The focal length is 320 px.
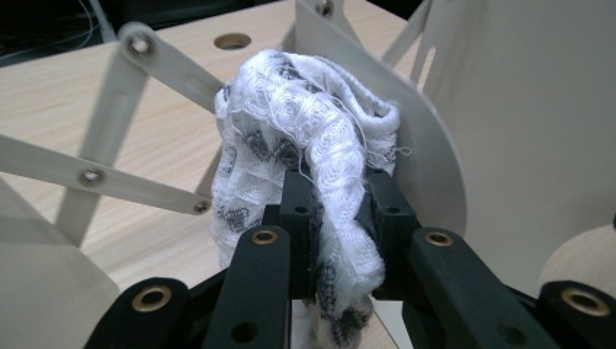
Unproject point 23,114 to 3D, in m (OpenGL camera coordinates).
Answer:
(-0.284, 0.061, -0.313)

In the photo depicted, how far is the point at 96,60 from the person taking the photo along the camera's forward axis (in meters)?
0.38

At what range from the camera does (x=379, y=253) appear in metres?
0.07

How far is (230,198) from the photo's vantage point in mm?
110

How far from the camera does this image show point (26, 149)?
107mm

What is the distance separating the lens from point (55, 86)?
13.61 inches

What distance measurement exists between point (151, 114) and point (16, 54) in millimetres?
1847

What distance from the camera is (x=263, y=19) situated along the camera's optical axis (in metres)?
0.47

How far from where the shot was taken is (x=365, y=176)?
0.09 metres

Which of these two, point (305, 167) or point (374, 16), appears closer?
point (305, 167)

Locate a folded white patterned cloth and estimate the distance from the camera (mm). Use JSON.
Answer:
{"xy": [305, 146], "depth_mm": 94}

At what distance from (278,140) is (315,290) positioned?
4.5 cm

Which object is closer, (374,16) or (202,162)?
(202,162)

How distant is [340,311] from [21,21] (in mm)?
2152

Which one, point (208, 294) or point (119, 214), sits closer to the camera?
point (208, 294)

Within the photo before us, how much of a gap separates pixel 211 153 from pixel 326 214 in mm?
222

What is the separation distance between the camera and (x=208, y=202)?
0.18m

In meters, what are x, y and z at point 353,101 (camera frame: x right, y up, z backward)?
(0.014, 0.023, -0.099)
